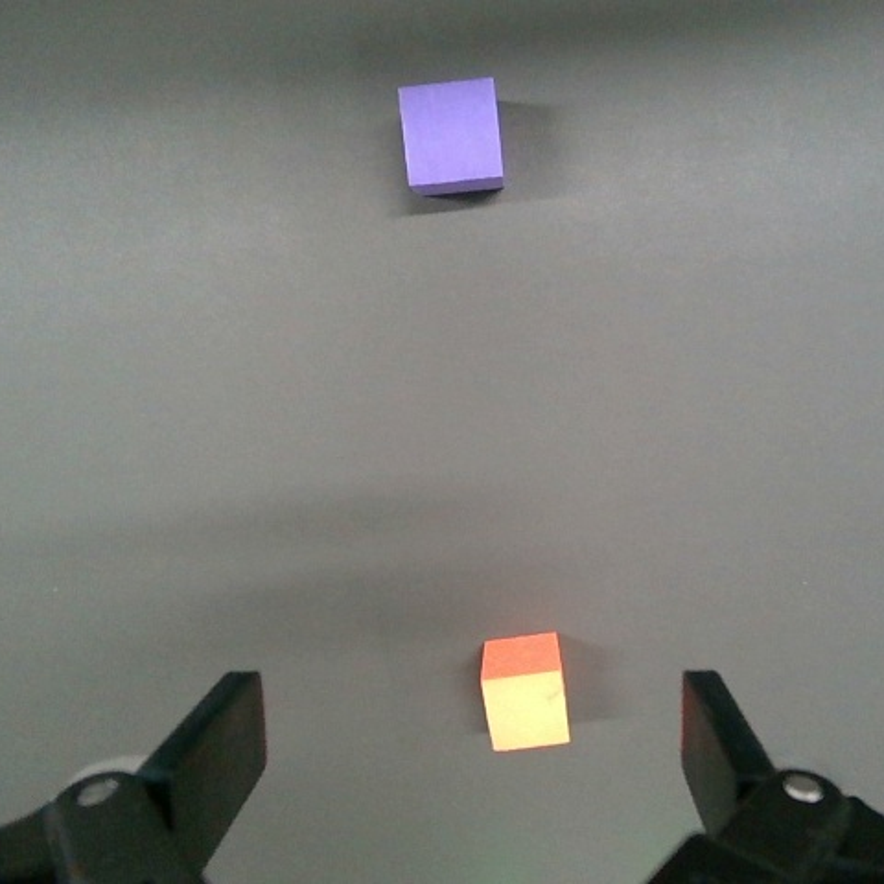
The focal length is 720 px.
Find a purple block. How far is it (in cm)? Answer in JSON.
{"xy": [452, 135], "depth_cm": 45.7}
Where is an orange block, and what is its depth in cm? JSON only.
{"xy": [527, 691], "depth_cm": 54.4}
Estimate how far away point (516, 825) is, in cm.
63.3
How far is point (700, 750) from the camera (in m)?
0.135
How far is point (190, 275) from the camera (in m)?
0.531
